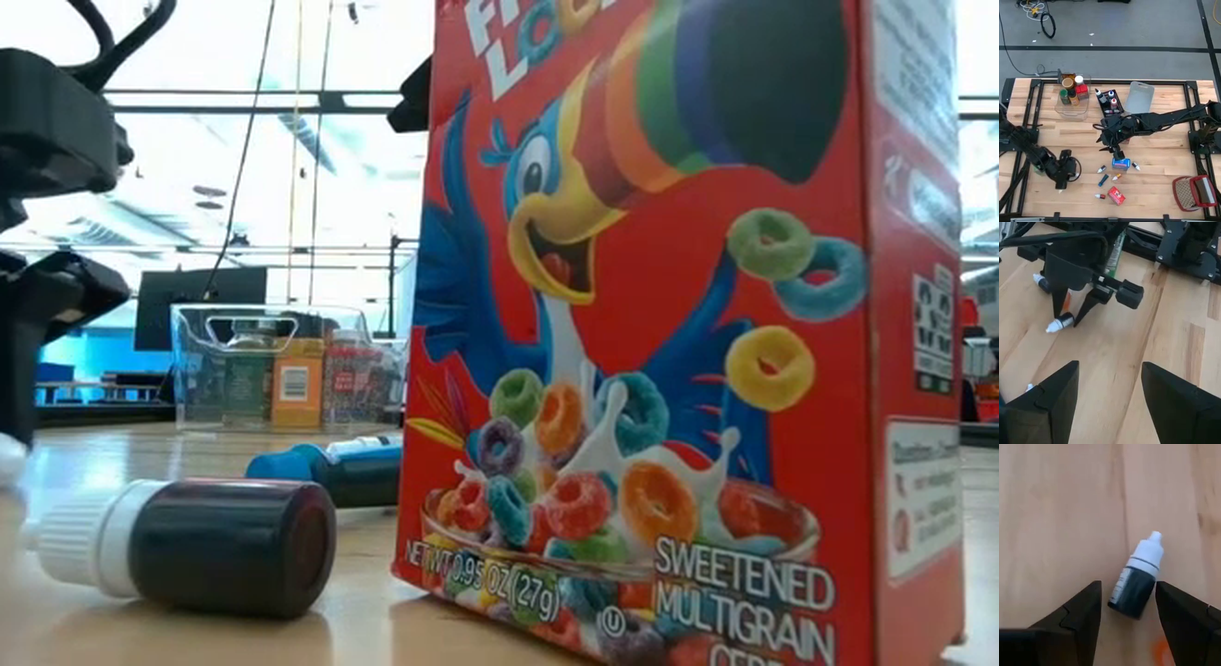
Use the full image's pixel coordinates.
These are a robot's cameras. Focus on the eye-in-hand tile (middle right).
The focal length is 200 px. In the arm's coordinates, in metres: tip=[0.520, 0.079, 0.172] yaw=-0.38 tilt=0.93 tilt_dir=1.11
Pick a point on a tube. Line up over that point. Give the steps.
Tube: pixel (1057, 323)
Where the gripper would land: (1088, 422)
Error right in the image ≈ -0.053 m
Error up in the image ≈ 0.141 m
Image right, in the arm's axes = (cos(yaw), sin(yaw)) = (cos(-0.38), sin(-0.38)) = (0.929, -0.371)
Image up, in the arm's axes = (-sin(yaw), cos(yaw)) = (0.371, 0.929)
Move = error right × image right + error up × image up = -0.053 × (0.929, -0.371) + 0.141 × (0.371, 0.929) = (0.003, 0.151) m
New position = tip + move = (0.520, 0.079) + (0.003, 0.151) = (0.523, 0.230) m
Distance to move = √(0.003² + 0.151²) = 0.151 m
Already lined up (within 0.02 m)? 0.151 ≥ 0.02, so no
